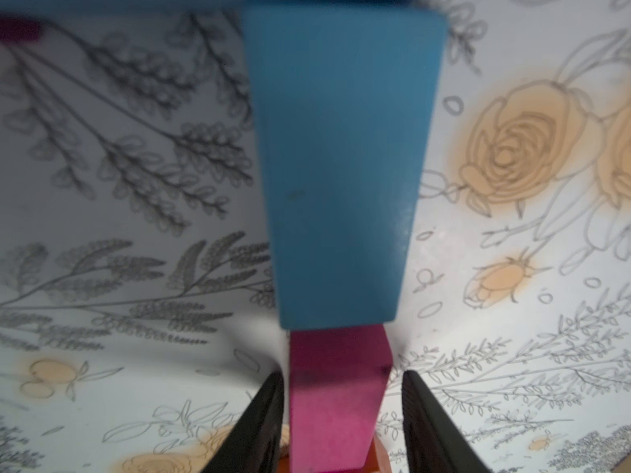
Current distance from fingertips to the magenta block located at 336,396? Looks like 20 mm.
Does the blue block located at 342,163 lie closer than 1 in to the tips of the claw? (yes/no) no
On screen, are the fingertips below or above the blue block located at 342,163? In the shot, the fingertips are below the blue block located at 342,163.
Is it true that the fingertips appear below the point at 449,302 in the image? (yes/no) Yes.
